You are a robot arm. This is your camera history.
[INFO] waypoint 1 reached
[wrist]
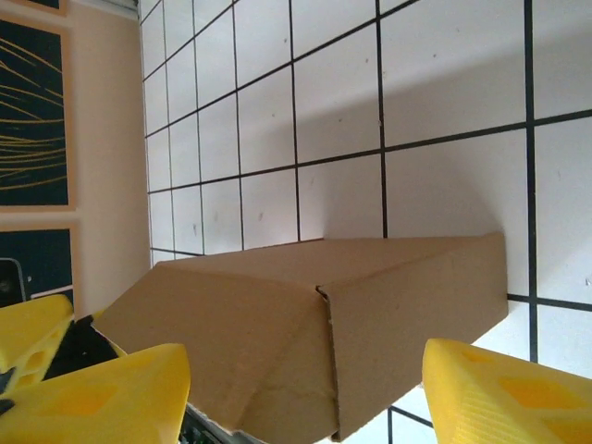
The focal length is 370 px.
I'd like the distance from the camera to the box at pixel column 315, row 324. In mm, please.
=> 118 mm
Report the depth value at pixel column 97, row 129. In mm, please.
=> 688 mm
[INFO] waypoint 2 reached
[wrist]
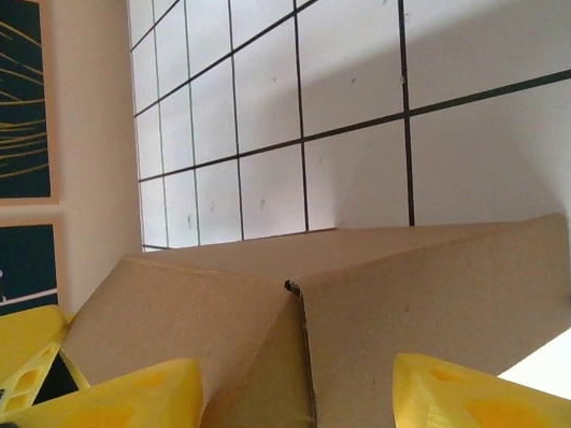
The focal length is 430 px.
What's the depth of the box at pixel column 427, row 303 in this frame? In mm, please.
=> 127 mm
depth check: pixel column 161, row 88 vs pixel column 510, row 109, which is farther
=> pixel column 161, row 88
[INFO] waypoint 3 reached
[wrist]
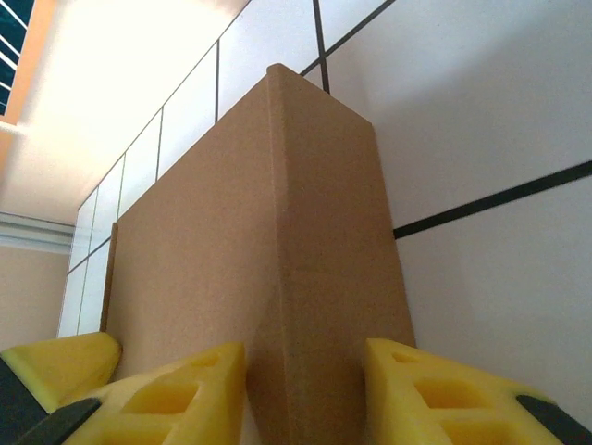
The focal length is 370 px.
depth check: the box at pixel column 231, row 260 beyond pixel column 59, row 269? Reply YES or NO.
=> NO
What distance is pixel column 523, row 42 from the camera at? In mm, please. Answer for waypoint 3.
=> 109 mm
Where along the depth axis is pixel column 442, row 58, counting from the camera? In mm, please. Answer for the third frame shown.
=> 129 mm
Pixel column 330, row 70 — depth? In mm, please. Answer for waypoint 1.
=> 314 mm
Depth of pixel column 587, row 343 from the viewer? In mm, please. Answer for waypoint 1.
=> 189 mm
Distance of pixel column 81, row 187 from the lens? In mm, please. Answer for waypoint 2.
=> 698 mm
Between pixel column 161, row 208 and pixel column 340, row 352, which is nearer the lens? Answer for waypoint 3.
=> pixel column 340, row 352
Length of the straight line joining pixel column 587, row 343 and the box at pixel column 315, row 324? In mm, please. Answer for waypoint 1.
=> 165 mm
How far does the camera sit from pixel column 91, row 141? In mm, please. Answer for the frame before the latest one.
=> 709 mm
